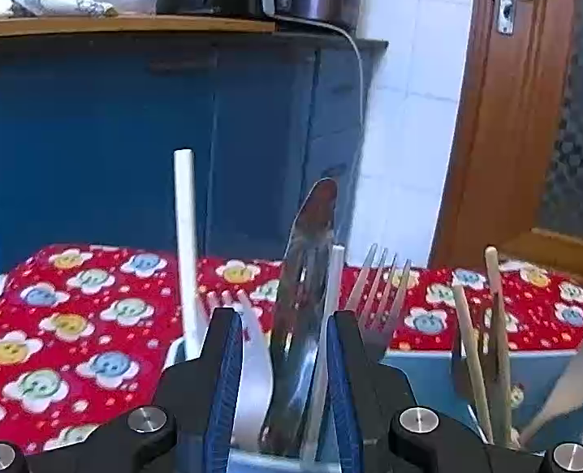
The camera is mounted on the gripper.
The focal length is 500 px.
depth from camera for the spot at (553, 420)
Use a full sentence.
Measured from the camera, the spot at (553, 420) is 204 mm away.
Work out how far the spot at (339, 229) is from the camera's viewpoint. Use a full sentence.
The picture puts the spot at (339, 229) at a depth of 1650 mm.
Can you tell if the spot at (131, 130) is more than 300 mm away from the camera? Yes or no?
yes
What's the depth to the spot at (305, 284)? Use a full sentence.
The spot at (305, 284) appears at a camera distance of 178 mm.
